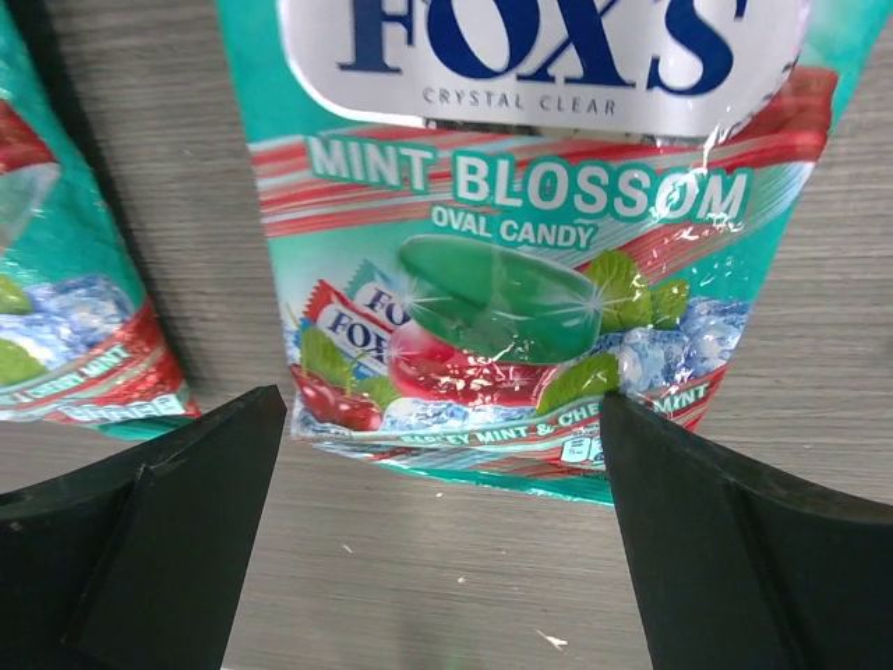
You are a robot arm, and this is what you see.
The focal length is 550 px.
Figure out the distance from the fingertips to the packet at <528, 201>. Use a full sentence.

Right now, the packet at <528, 201> is 6.0 cm from the gripper tips.

